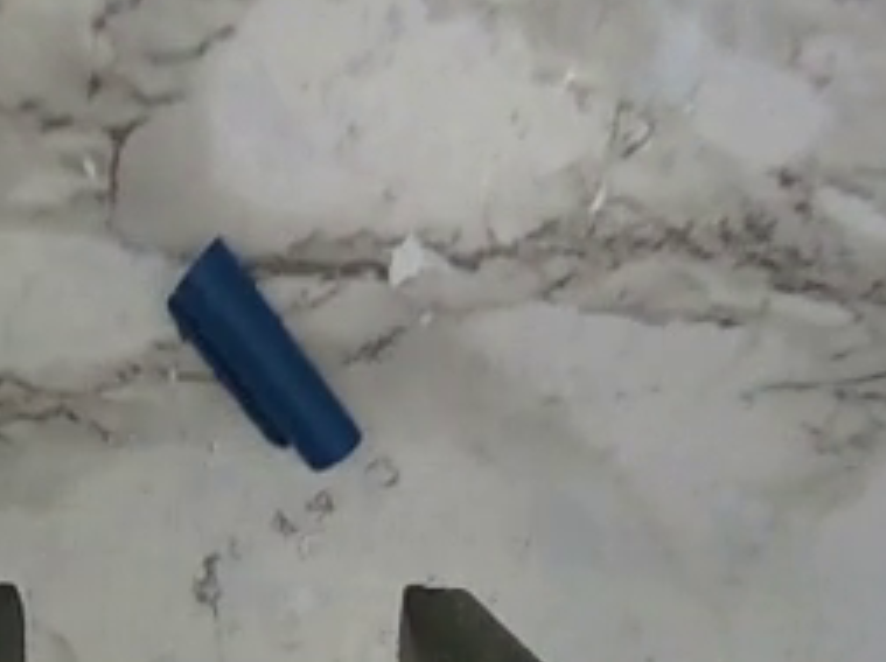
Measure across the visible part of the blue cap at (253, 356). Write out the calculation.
Physical size ≈ 4.1 cm
Edges: (189, 266), (331, 466)
Size in the image = √((331 - 189)² + (466 - 266)²) = 245 px
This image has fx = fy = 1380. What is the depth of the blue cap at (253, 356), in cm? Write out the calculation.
Depth = focal length · physical size / size in the image = 1380 · 4.1 / 245 = 23.1 cm
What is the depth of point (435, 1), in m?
0.228
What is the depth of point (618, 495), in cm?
24.6
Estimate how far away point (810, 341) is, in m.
0.244
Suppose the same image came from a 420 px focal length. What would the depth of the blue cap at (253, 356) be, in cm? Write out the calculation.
Depth = focal length · physical size / size in the image = 420 · 4.1 / 245 = 7.0 cm
